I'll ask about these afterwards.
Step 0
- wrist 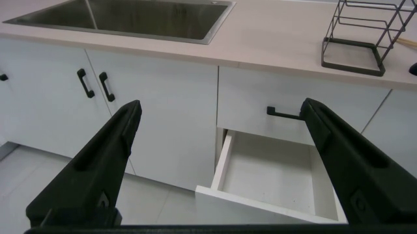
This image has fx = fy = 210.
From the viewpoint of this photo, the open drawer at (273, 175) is 724 mm away.
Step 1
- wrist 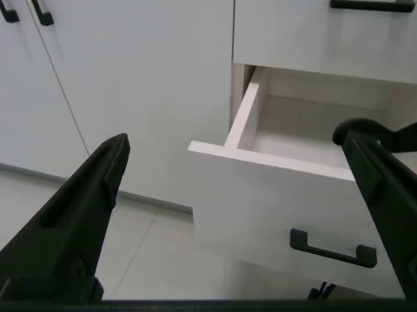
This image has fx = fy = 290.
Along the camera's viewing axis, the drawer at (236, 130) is 408 mm out.
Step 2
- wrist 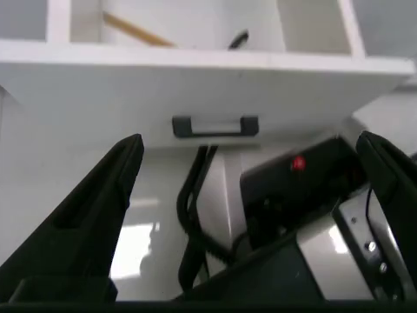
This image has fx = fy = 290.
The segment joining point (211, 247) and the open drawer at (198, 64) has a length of 362 mm.
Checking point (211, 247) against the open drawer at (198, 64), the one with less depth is the open drawer at (198, 64).
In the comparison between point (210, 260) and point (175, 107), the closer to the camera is point (175, 107).
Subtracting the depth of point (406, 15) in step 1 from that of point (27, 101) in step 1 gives 301 mm.
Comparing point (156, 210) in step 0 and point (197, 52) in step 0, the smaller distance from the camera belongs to point (197, 52) in step 0.
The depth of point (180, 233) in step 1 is 793 mm.
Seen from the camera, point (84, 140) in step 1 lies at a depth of 706 mm.
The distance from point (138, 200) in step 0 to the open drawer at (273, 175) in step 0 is 632 mm.
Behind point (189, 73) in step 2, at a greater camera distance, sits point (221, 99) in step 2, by 55 mm.
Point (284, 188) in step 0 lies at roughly 694 mm from the camera.
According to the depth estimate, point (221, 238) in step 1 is 422 mm from the camera.
